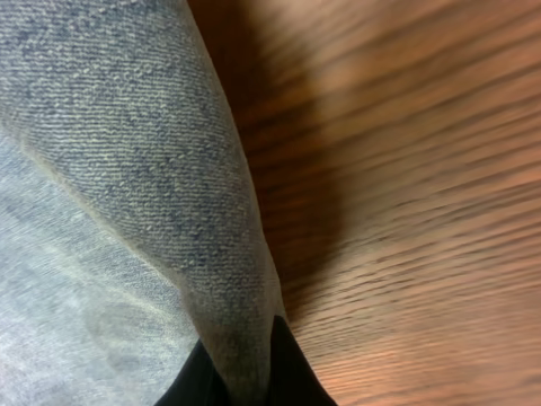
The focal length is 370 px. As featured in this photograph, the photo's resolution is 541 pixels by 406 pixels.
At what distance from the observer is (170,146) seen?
103 millimetres

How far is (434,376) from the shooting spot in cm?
18.3

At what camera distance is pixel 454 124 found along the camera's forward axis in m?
0.13

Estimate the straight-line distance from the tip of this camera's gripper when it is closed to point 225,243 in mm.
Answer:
25

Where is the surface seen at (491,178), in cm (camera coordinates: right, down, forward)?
(7.9, -0.9, 13.6)

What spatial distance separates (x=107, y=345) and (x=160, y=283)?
66 mm

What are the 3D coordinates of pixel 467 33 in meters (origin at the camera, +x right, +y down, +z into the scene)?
(0.061, -0.053, 0.118)

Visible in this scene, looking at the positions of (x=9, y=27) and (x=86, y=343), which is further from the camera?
(x=86, y=343)

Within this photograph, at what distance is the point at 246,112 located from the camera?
0.14 m

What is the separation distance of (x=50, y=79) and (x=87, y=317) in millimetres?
128

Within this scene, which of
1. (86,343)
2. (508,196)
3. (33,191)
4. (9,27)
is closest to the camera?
(9,27)

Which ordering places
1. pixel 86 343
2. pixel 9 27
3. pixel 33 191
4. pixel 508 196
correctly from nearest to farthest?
pixel 9 27
pixel 508 196
pixel 33 191
pixel 86 343

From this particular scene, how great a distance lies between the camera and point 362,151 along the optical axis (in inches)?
5.49

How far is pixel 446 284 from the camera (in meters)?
0.16

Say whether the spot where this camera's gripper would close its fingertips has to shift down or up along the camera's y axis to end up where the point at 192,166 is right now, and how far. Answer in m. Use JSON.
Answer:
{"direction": "up", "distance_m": 0.045}

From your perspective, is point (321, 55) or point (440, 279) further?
point (440, 279)

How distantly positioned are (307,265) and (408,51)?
9.4cm

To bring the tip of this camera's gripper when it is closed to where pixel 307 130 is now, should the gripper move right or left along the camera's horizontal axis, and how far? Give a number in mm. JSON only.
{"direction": "right", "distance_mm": 20}

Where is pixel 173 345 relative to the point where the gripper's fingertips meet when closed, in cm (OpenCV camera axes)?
(-4.1, 3.5, 8.1)

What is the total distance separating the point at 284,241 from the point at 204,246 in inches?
2.63

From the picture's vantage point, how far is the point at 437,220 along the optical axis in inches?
5.77

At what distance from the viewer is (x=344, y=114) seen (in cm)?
13.4

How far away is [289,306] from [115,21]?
139 mm

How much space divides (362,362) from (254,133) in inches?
5.02

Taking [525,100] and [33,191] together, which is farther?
[33,191]

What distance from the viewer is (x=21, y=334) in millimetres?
202

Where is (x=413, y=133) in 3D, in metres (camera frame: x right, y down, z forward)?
(0.051, -0.025, 0.134)
